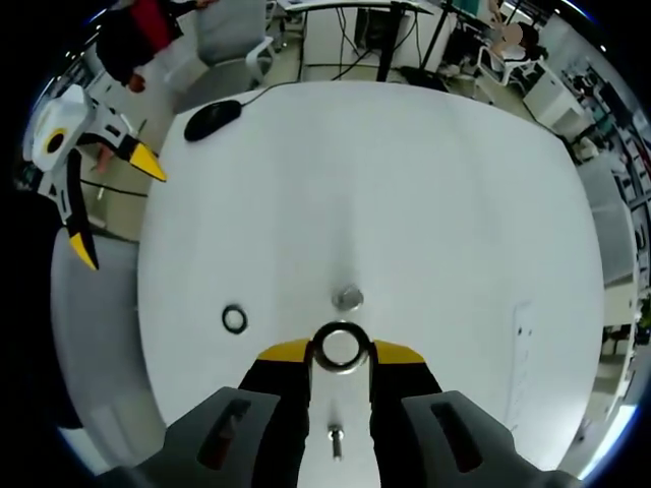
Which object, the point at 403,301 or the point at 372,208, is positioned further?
the point at 372,208

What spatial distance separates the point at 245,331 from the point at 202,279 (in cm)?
8.4

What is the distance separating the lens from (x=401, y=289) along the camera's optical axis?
23.5 cm

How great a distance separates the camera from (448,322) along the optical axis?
227 millimetres

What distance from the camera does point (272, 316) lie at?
224 mm

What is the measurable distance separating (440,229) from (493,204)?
122 millimetres

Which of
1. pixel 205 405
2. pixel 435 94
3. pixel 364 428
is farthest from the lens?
pixel 435 94

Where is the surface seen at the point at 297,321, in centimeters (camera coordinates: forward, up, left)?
(22.3, -7.9, 3.9)

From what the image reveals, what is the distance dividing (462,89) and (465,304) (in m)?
2.049

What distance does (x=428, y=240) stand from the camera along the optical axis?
0.816 feet

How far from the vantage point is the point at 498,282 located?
24.0 centimetres

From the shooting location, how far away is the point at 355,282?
0.772ft

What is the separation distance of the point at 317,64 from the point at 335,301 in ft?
6.271

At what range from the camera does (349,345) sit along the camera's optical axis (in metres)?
0.220

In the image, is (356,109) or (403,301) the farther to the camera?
(356,109)

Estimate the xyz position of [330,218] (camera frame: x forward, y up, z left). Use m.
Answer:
(0.251, 0.036, 0.004)

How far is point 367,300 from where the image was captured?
23.1cm
